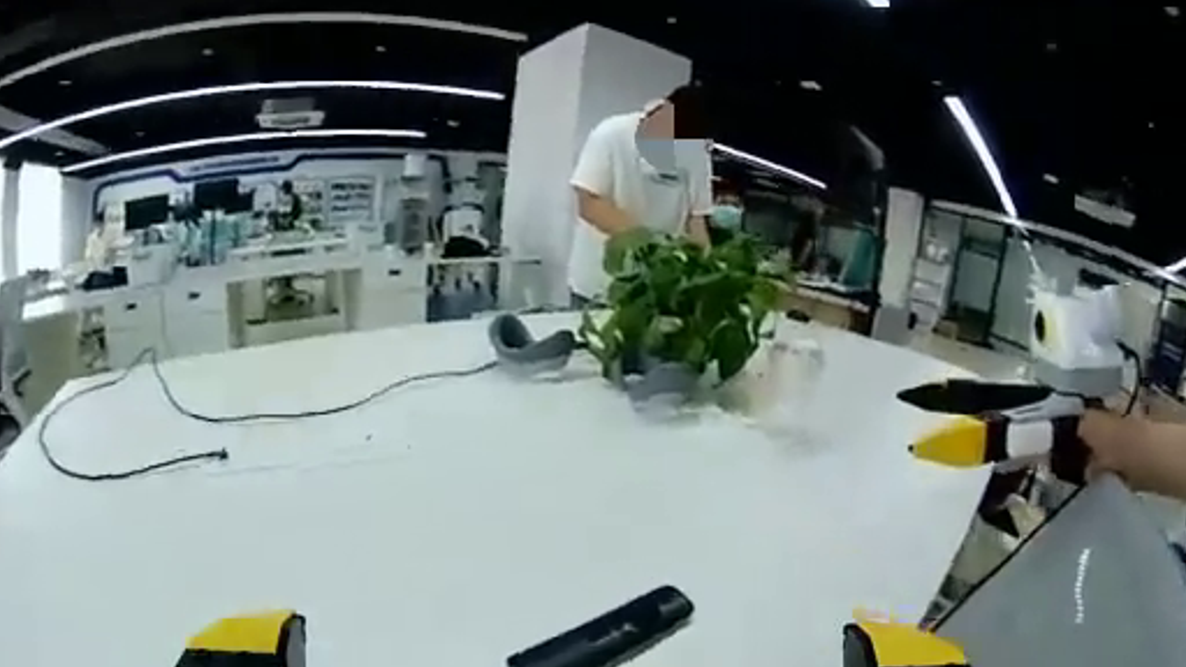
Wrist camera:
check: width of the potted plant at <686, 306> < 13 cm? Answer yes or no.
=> No.
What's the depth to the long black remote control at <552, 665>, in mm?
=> 286 mm.
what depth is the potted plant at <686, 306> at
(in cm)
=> 77.3 cm.
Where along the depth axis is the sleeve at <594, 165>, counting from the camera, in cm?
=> 146.4 cm.
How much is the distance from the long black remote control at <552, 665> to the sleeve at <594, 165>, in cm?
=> 147.3 cm.
